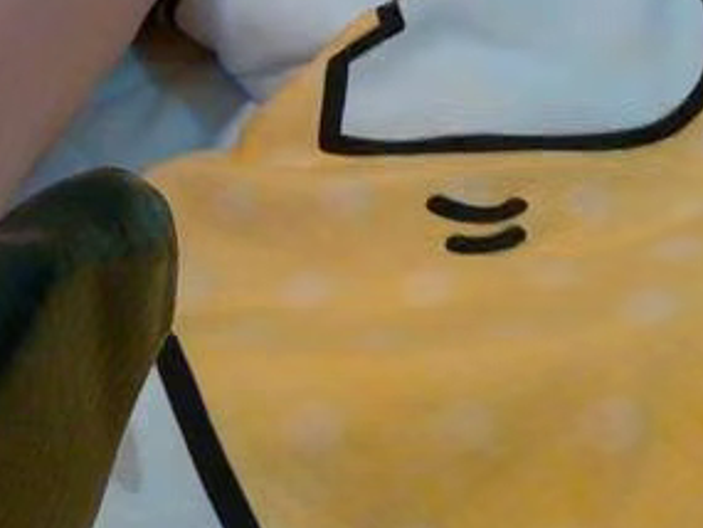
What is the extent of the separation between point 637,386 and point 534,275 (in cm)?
3.8

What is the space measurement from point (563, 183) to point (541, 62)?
0.039 meters

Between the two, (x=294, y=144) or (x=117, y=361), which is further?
(x=294, y=144)

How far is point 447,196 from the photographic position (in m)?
0.249

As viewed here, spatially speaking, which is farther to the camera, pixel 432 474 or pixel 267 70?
pixel 267 70

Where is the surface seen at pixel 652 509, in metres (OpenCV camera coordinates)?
(0.056, 0.045, 0.192)

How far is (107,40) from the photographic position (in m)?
0.271

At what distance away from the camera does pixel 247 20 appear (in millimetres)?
317

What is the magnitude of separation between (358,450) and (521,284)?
0.053 meters

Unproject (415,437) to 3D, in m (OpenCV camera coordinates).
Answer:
(0.013, 0.035, 0.209)

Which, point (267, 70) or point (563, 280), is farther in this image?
point (267, 70)

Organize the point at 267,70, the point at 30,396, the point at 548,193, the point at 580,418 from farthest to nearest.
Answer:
the point at 267,70
the point at 548,193
the point at 580,418
the point at 30,396

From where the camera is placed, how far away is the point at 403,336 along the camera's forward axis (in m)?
0.225

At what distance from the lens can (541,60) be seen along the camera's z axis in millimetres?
267

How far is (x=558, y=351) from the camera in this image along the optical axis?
215 millimetres

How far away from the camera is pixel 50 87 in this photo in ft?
0.789

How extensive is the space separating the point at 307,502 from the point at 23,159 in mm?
99

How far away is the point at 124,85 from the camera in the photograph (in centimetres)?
34.4

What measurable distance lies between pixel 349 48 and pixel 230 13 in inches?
2.47

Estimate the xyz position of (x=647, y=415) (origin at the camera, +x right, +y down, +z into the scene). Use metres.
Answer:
(0.058, 0.030, 0.201)

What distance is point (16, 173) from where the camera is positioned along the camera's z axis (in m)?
0.230

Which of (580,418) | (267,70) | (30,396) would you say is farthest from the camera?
(267,70)

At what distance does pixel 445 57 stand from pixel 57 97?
0.100 metres
